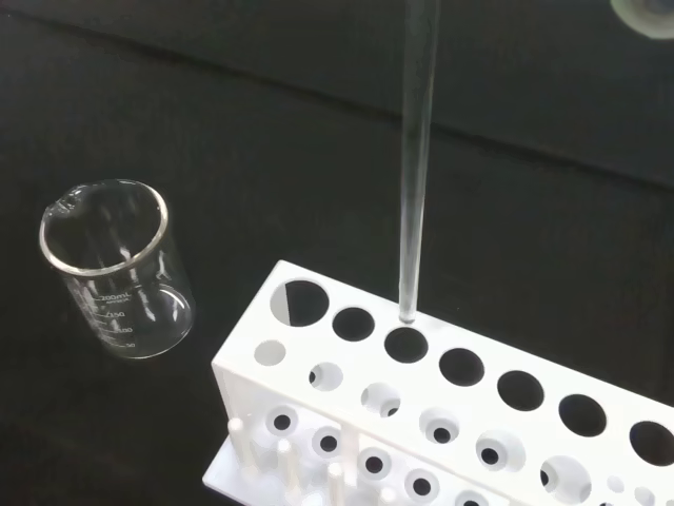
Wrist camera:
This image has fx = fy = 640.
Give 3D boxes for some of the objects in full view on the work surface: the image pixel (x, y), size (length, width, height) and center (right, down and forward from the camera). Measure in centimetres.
glass beaker: [111, 242]; [7.2, 6.7, 9.9]; [-13.0, 1.2, 39.9] cm

